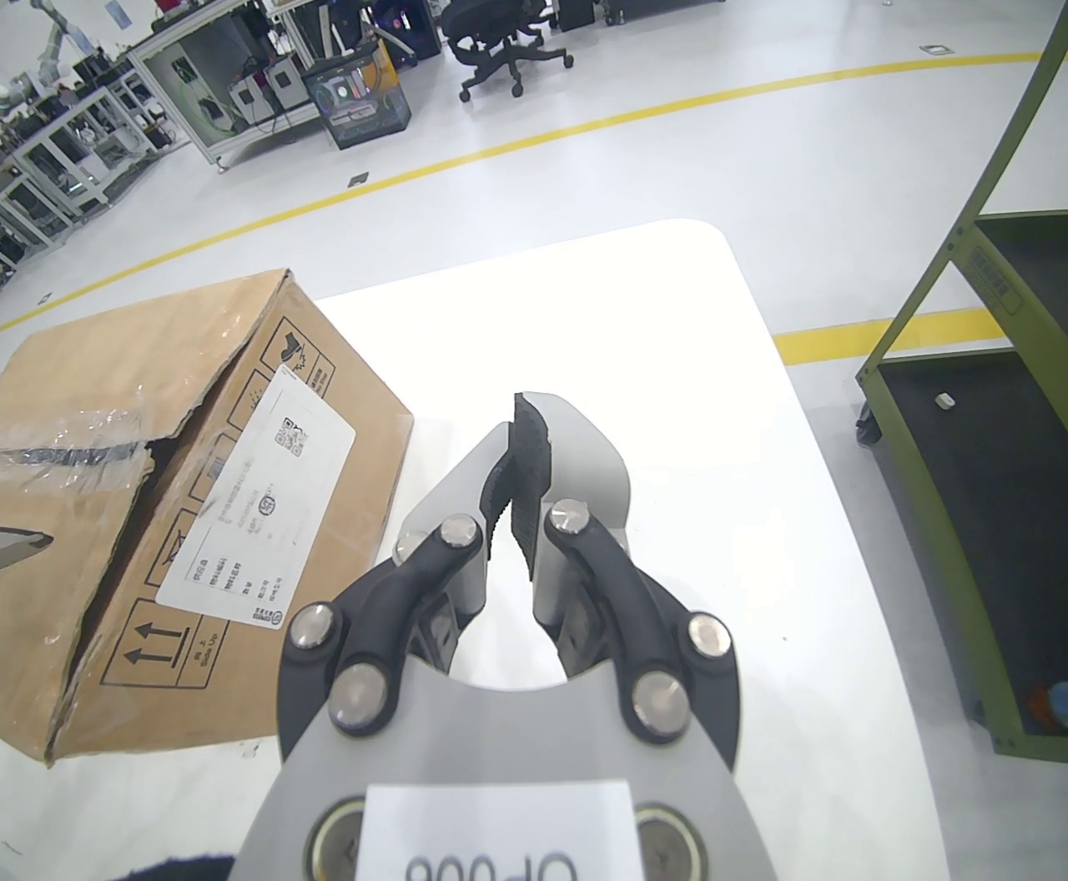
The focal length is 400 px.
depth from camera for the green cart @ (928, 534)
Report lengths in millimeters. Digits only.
602

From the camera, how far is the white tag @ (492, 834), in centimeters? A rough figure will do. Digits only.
5

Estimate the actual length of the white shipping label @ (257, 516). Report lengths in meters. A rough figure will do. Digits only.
0.13

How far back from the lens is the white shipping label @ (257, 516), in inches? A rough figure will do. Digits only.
8

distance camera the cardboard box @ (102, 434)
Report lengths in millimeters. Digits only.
194

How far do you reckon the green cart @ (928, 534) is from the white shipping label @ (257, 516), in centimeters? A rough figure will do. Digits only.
92

